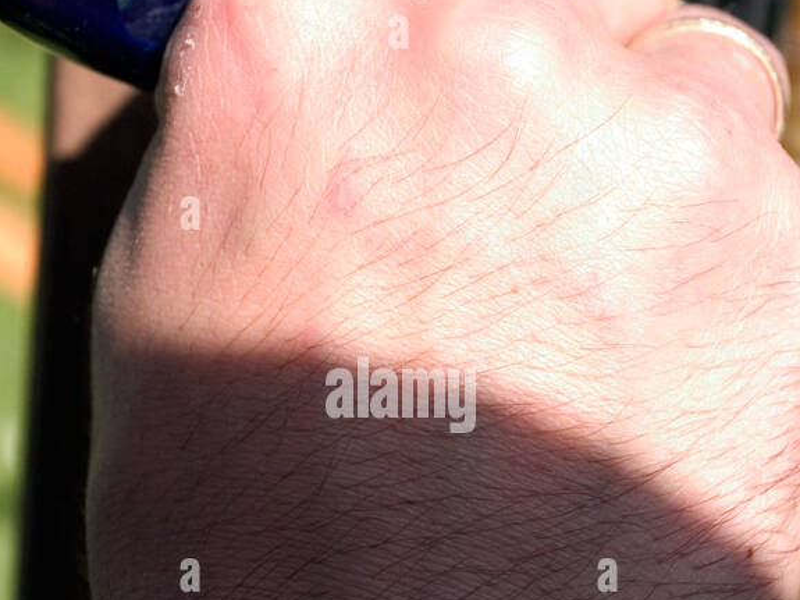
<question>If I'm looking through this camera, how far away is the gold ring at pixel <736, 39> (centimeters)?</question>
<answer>That's 35.4 cm.</answer>
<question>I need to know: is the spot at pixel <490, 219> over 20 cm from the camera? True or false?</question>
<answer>true</answer>
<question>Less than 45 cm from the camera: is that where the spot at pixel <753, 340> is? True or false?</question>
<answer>true</answer>
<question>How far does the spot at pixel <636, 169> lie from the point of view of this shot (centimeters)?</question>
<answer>Maybe 32.6 cm.</answer>
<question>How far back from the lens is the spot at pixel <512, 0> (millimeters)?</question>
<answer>About 330 mm.</answer>
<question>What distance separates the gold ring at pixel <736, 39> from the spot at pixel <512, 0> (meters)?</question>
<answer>Around 0.038 m.</answer>
